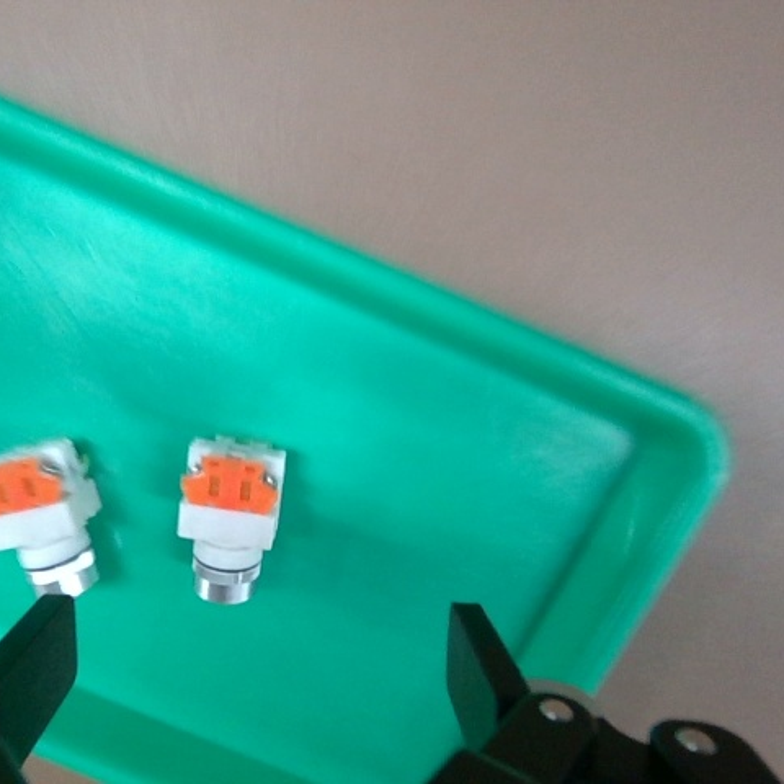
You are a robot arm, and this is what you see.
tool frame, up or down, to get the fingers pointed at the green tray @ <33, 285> Up.
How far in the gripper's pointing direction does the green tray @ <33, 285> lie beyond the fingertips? Approx. 3.9 inches.
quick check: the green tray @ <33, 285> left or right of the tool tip Left.
